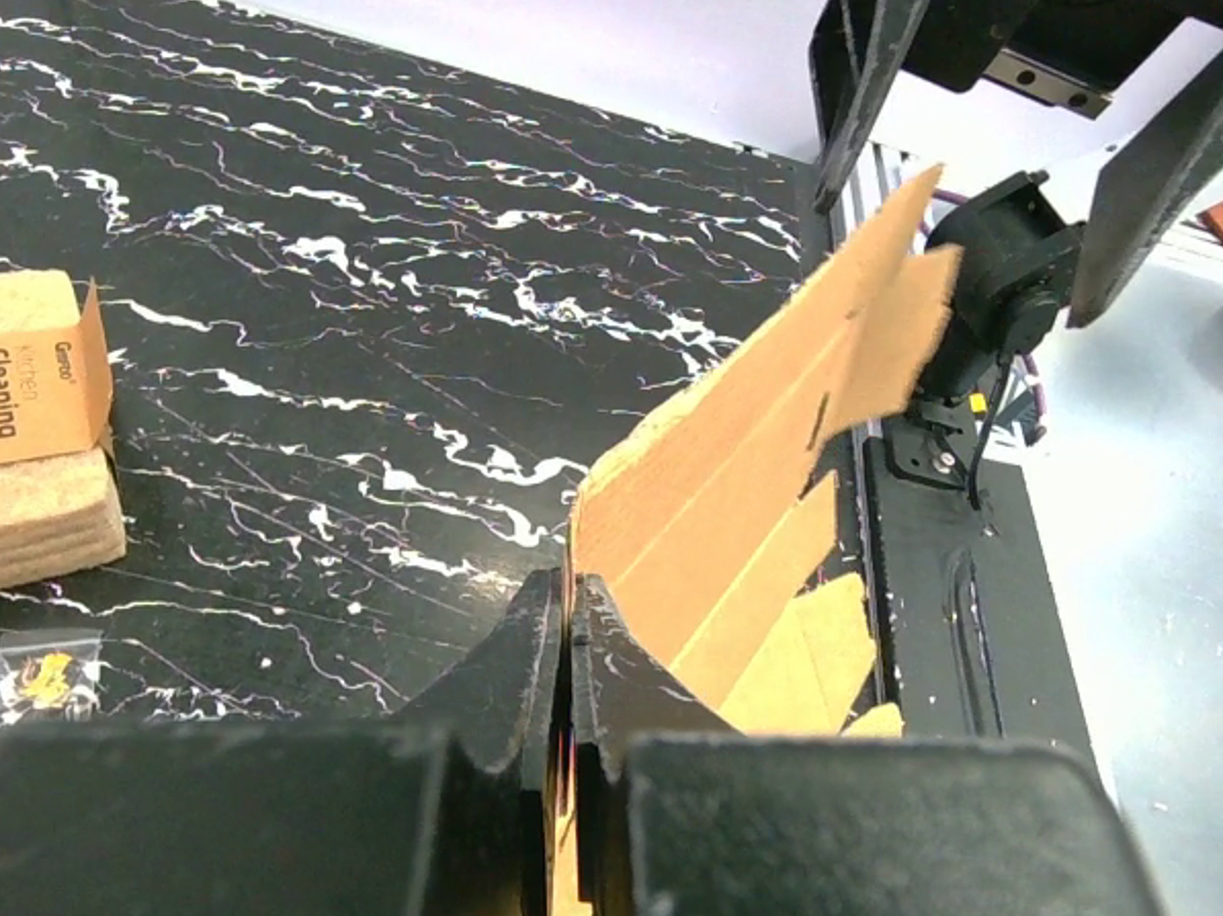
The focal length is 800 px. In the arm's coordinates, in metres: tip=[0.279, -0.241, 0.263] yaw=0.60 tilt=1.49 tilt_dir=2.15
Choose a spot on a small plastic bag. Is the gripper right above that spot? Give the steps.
Small plastic bag: pixel (46, 667)
Going straight down, the gripper lands at: (451, 860)
Gap right in the image ≈ -0.184 m
Gap up in the image ≈ 0.067 m
Image right, in the arm's axes = (cos(yaw), sin(yaw)) = (cos(0.60), sin(0.60)) = (0.825, 0.565)
Image up, in the arm's axes = (-sin(yaw), cos(yaw)) = (-0.565, 0.825)
Move = gap right × image right + gap up × image up = -0.184 × (0.825, 0.565) + 0.067 × (-0.565, 0.825) = (-0.190, -0.049) m
Goal = tip + move = (0.279, -0.241) + (-0.190, -0.049) = (0.089, -0.290) m
Distance to move = √((-0.190)² + (-0.049)²) = 0.196 m
Lined up (within 0.02 m)? 0.196 ≥ 0.02, so no
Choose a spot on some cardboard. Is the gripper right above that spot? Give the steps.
Cardboard: pixel (13, 376)
Going straight down, the gripper lands at: (451, 860)
Gap right in the image ≈ -0.228 m
Gap up in the image ≈ 0.187 m
Image right, in the arm's axes = (cos(yaw), sin(yaw)) = (cos(0.60), sin(0.60)) = (0.825, 0.565)
Image up, in the arm's axes = (-sin(yaw), cos(yaw)) = (-0.565, 0.825)
Move = gap right × image right + gap up × image up = -0.228 × (0.825, 0.565) + 0.187 × (-0.565, 0.825) = (-0.294, 0.025) m
Goal = tip + move = (0.279, -0.241) + (-0.294, 0.025) = (-0.015, -0.216) m
Distance to move = √((-0.294)² + 0.025²) = 0.295 m
Lined up (within 0.02 m)? 0.295 ≥ 0.02, so no
